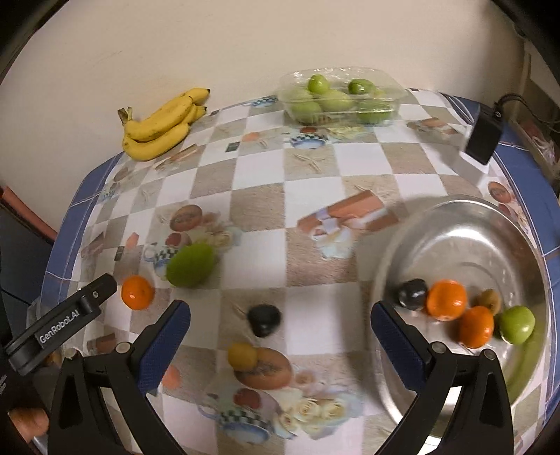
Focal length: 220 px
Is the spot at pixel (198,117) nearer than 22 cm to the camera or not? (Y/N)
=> N
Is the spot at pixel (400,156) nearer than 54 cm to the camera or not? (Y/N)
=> Y
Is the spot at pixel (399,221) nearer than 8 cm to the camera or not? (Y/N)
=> N
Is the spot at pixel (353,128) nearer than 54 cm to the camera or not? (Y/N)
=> Y
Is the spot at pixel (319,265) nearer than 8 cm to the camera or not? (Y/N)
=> N
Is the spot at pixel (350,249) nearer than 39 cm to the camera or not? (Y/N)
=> Y
